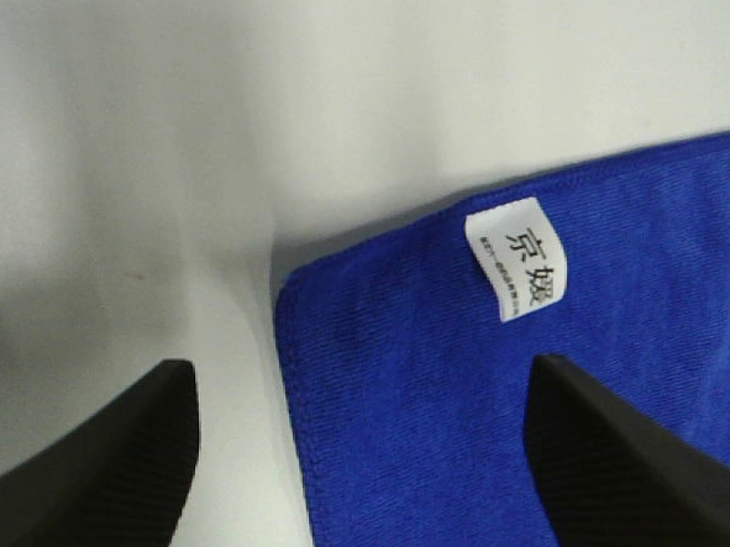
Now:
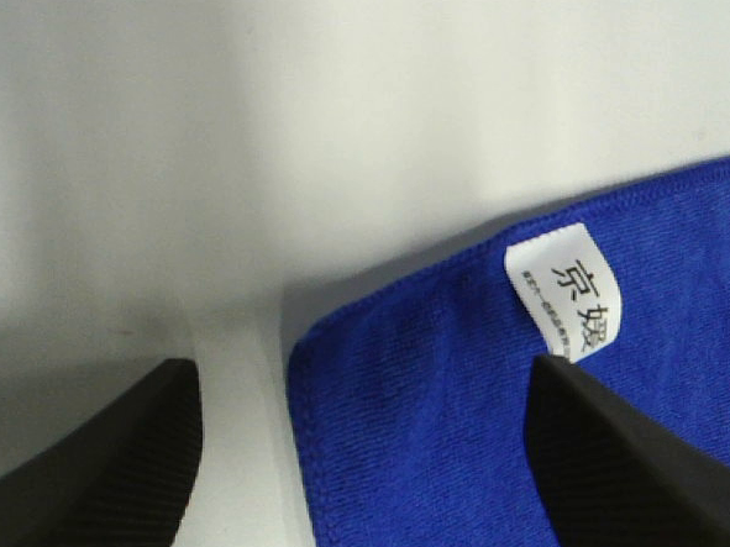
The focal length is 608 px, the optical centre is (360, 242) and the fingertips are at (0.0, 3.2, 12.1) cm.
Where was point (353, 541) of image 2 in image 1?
[332, 463]
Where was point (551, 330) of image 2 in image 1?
[502, 285]
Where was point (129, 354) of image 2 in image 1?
[141, 294]
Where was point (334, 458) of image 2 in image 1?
[315, 390]
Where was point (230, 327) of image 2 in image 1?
[226, 276]
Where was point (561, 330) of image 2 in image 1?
[510, 285]
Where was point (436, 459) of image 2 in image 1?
[405, 398]
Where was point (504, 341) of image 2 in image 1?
[465, 298]
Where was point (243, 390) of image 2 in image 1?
[238, 329]
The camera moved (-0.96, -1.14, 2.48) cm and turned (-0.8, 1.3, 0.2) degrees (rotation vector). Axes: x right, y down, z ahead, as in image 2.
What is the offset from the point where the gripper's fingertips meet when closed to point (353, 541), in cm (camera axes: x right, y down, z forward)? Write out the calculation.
Same point in image 1: (332, 463)
Lens distortion: small
Without the rotation = (332, 463) rotated by (0.8, -1.3, -0.2) degrees = (319, 454)
Disparity in y = 454 − 541 = -87 px
Pixels from centre = 454 − 242 = 212 px
Depth = (focal length × move down − pixels from centre × move ahead) / disparity = (608 × (-1.14) − 212 × 2.48) / (-87) = (-693.12 − 525.76) / (-87) = -1218.88 / (-87) = 14.0 cm
Right of the camera = (x − centre x) × depth / focal length = (353 − 360) × 14.0 / 608 = -0.2 cm
Down from the camera = (y − centre y) × depth / focal length = (541 − 242) × 14.0 / 608 = 6.9 cm
Offset = (right, down, depth) − fingertips = (-0.2, 6.9, 14.0) − (0.0, 3.2, 12.1) = (-0.2, 3.7, 1.9) cm
Between the fingers? no
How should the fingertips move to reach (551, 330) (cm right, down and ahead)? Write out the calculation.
Same point in image 1: (502, 285)
Lens distortion: small
Without the rotation = (502, 285) rotated by (0.8, -1.3, -0.2) degrees = (488, 276)
Disparity in x = 488 − 551 = -63 px
Pixels from centre = 488 − 360 = 128 px
Depth = (focal length × move right − pixels from centre × move ahead) / disparity = (608 × (-0.96) − 128 × 2.48) / (-63) = (-583.68 − 317.44) / (-63) = -901.12 / (-63) = 14.3 cm
Right of the camera = (x − centre x) × depth / focal length = (551 − 360) × 14.3 / 608 = 4.5 cm
Down from the camera = (y − centre y) × depth / focal length = (330 − 242) × 14.3 / 608 = 2.1 cm
Offset = (right, down, depth) − fingertips = (4.5, 2.1, 14.3) − (0.0, 3.2, 12.1) = (4.5, -1.1, 2.2) cm
Between the fingers? no
